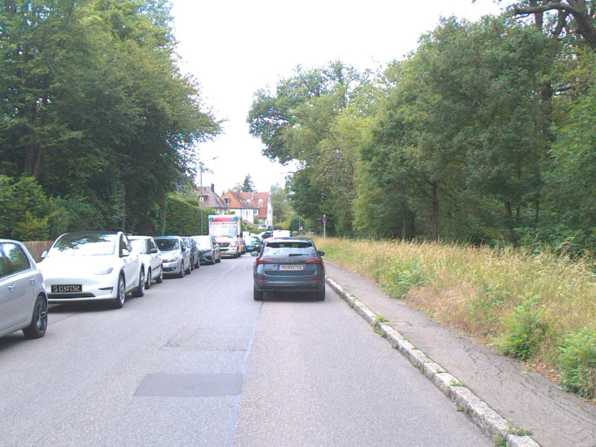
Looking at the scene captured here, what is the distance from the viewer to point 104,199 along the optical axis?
28.9 m

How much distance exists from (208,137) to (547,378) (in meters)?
26.4

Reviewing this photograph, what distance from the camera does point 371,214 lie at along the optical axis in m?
48.4

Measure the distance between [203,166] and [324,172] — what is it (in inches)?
1197

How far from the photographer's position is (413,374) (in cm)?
797

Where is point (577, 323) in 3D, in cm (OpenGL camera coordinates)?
(306, -105, -789)

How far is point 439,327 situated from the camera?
448 inches

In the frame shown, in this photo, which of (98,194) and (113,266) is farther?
(98,194)

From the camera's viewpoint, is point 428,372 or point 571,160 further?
point 571,160

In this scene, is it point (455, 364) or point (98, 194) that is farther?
point (98, 194)

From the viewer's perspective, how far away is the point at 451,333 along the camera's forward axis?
1055 cm

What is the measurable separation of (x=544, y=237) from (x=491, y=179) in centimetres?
229

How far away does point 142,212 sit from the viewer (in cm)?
3951

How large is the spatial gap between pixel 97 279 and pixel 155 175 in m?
21.7

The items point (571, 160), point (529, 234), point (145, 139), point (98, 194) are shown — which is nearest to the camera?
point (571, 160)

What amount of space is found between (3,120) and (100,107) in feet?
12.8

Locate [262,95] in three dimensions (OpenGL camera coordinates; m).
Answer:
(-3.76, 13.13, -77.68)

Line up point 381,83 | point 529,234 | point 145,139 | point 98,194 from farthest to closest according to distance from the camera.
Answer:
point 381,83, point 145,139, point 98,194, point 529,234

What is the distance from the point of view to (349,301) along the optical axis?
16.6m

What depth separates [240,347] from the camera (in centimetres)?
1000

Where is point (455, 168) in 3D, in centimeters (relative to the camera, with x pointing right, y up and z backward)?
(522, 174, -2395)

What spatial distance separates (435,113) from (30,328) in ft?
53.5

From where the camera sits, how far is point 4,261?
9.95 m
